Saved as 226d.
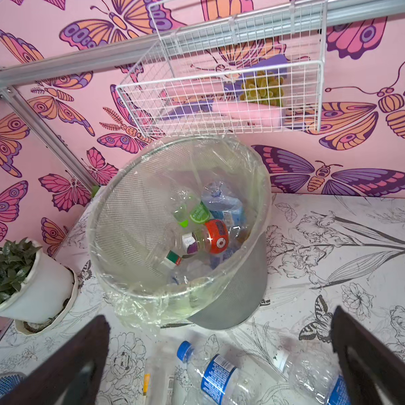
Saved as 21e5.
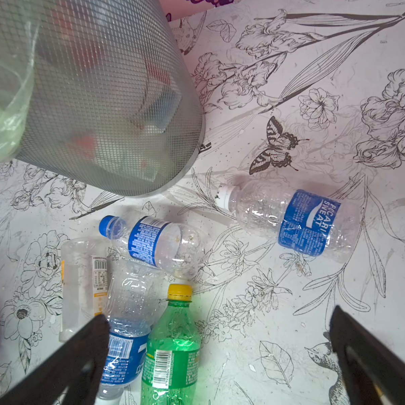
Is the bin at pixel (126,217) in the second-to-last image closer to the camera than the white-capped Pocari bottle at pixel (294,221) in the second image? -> No
